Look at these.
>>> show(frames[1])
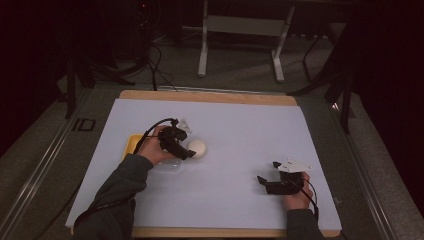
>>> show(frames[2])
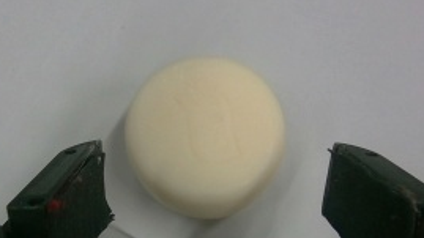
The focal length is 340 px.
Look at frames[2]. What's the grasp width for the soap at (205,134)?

0.064 metres

